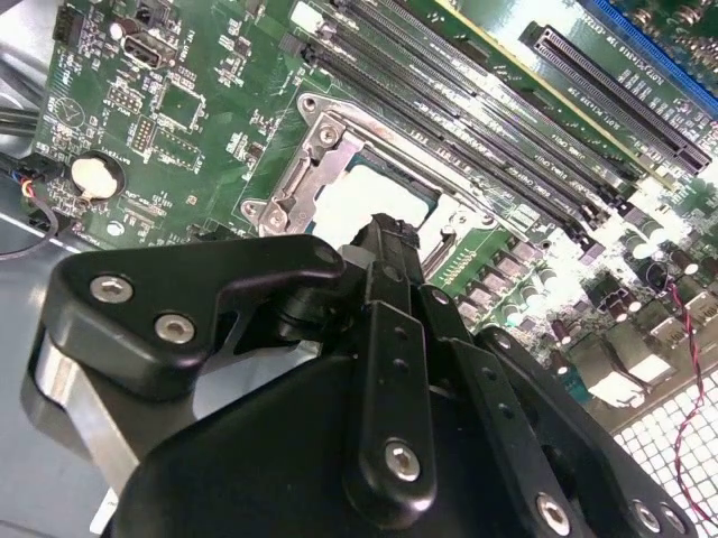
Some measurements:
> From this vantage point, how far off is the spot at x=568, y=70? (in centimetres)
Maybe 16.1 centimetres.
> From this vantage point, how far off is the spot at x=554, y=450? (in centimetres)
Maybe 9.6 centimetres.
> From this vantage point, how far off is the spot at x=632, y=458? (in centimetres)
Maybe 9.0 centimetres.
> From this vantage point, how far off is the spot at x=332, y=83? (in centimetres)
Maybe 17.5 centimetres.
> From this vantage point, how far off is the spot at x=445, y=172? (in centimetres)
Maybe 19.1 centimetres.
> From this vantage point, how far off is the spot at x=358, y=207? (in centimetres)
Maybe 19.5 centimetres.
